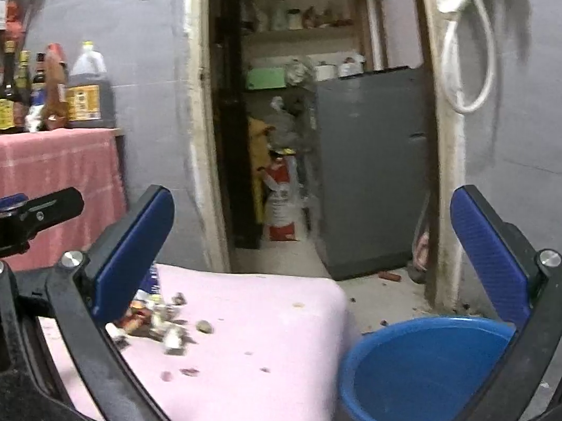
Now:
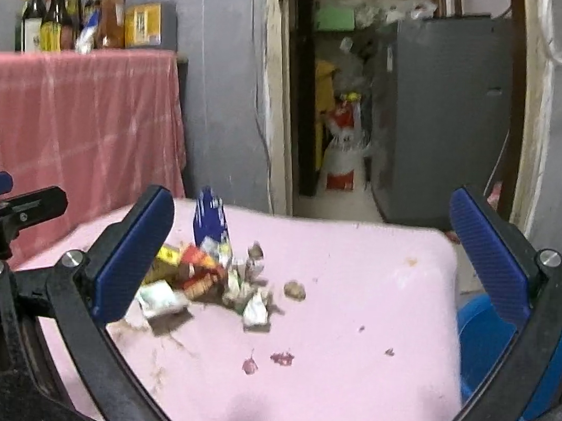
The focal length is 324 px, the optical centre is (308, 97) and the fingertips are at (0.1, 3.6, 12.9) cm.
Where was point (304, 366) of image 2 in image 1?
[206, 377]
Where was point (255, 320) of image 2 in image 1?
[171, 346]
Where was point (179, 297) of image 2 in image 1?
[119, 331]
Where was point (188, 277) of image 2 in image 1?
[125, 317]
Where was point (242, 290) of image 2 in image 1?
[163, 326]
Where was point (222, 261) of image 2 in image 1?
[149, 306]
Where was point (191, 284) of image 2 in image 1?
[127, 322]
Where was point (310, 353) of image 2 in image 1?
[210, 369]
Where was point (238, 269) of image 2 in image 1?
[161, 312]
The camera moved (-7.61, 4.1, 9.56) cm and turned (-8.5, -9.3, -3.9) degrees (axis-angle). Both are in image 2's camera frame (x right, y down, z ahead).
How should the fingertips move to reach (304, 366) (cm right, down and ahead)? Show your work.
Match in image 1: (206, 377)
Lens distortion: too large to triangulate
Estimated depth ≈ 16.8 cm
Right of the camera ≈ -0.2 cm
Down from the camera ≈ 18.9 cm
From the fingertips = (right, down, depth) − fingertips = (-0.2, 18.9, 16.8) − (0.1, 3.6, 12.9) = (-0.3, 15.3, 3.9) cm
Between the fingers? no
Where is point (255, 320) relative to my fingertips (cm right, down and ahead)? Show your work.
Match in image 1: (171, 346)
Lens distortion: too large to triangulate
Estimated depth ≈ 20.8 cm
Right of the camera ≈ -4.1 cm
Down from the camera ≈ 17.6 cm
From the fingertips = (right, down, depth) − fingertips = (-4.1, 17.6, 20.8) − (0.1, 3.6, 12.9) = (-4.2, 14.0, 7.9) cm
Between the fingers? no
